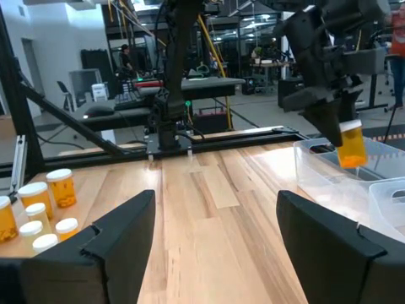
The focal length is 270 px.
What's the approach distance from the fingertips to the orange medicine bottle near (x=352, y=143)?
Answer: approximately 31.2 cm
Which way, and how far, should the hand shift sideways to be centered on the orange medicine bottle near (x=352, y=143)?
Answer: 23.9 cm to the right
